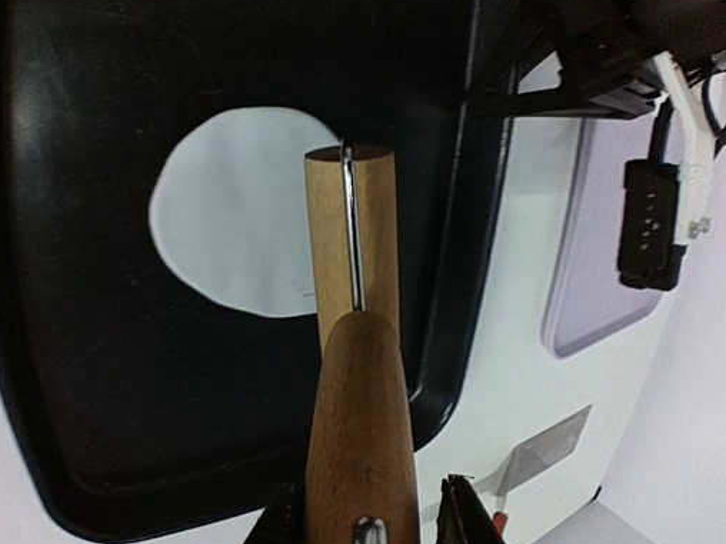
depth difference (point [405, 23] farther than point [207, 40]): 4.1 cm
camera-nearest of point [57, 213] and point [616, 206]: point [57, 213]
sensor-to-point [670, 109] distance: 16.9 cm
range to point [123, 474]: 21.4 cm
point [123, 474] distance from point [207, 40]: 20.5 cm
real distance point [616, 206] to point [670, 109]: 21.0 cm
